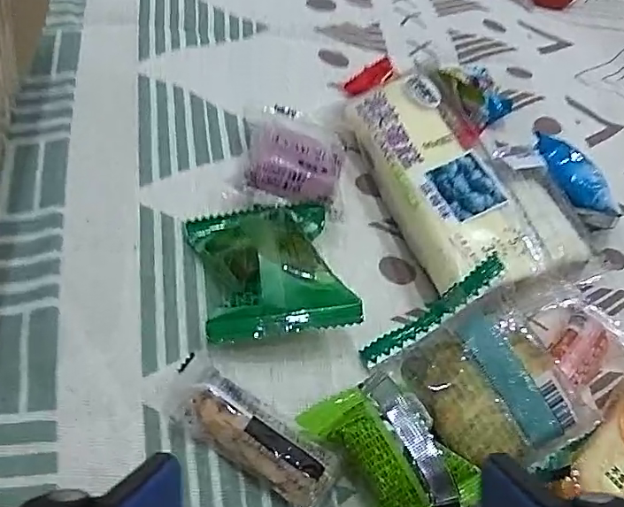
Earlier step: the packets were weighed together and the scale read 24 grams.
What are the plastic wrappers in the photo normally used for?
Packaging snacks or sweets
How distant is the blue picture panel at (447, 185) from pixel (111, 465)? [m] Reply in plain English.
Just about 0.164 m.
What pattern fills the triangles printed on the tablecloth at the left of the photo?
Grey-green stripes
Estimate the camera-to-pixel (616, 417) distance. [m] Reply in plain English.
That's 0.229 m.
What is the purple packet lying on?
The patterned cloth
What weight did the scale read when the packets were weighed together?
24 grams
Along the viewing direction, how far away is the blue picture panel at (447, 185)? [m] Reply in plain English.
0.259 m from the camera.
